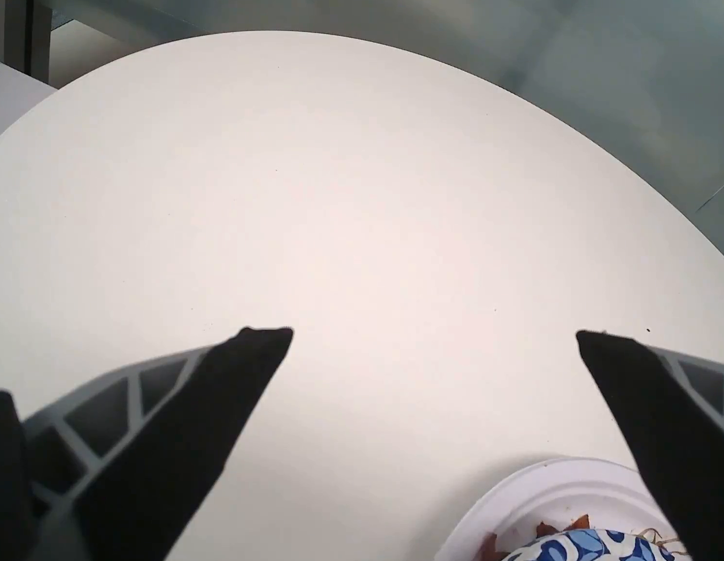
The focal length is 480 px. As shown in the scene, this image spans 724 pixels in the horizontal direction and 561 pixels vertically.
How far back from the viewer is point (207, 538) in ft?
0.686

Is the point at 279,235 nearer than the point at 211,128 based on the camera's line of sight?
Yes

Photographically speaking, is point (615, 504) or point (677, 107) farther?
point (677, 107)

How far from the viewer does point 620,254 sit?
483 mm

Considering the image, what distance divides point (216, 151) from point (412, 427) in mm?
244

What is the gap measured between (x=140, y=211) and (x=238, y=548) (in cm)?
20.1

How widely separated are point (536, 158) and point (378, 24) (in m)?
0.393

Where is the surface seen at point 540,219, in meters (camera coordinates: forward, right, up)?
(0.466, 0.183, 0.059)

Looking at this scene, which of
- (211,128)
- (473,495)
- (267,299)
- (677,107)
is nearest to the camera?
(473,495)

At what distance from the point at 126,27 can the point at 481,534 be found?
1001 millimetres

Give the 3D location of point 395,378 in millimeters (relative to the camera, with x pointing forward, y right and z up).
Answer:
(292, 19, -61)

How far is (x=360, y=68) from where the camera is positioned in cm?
53.2

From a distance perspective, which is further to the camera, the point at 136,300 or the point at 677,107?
the point at 677,107

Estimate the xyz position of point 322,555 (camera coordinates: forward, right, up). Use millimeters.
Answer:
(221, -20, -127)

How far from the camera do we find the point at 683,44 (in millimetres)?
633

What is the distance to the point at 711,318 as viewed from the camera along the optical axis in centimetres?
47.1

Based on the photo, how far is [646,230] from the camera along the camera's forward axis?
1.795ft

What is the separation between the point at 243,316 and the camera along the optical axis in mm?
284

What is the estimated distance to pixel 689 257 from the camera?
1.795ft

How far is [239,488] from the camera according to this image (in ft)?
0.744

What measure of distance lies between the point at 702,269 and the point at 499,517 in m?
0.498

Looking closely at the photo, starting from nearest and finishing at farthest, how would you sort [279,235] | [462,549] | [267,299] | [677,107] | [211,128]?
[462,549], [267,299], [279,235], [211,128], [677,107]

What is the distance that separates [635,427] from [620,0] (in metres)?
0.784
